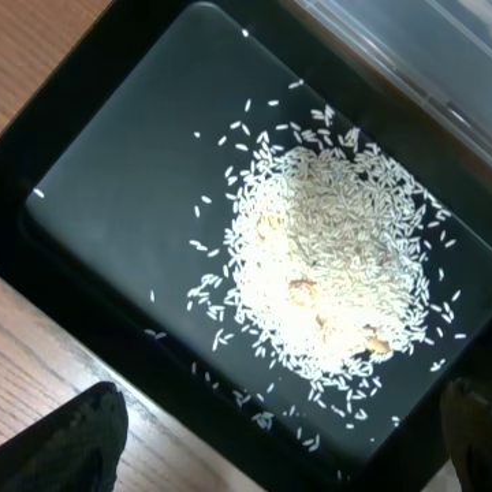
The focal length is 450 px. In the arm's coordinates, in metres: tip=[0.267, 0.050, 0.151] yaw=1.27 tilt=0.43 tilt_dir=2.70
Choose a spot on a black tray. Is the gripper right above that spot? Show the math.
Black tray: at (53, 238)
Going straight down, the gripper lands at: (261, 298)
Gap right in the picture ≈ -0.116 m
Gap up in the picture ≈ 0.033 m
Picture right, in the arm's axes = (cos(yaw), sin(yaw)) = (cos(1.27), sin(1.27)) = (0.296, 0.955)
Picture up, in the arm's axes = (-sin(yaw), cos(yaw)) = (-0.955, 0.296)
Move = gap right × picture right + gap up × picture up = -0.116 × (0.296, 0.955) + 0.033 × (-0.955, 0.296) = (-0.066, -0.101) m
Goal = tip + move = (0.267, 0.050) + (-0.066, -0.101) = (0.201, -0.051) m
Length of the move = √((-0.066)² + (-0.101)²) = 0.121 m
Lined up (within 0.02 m)? 0.121 ≥ 0.02, so no
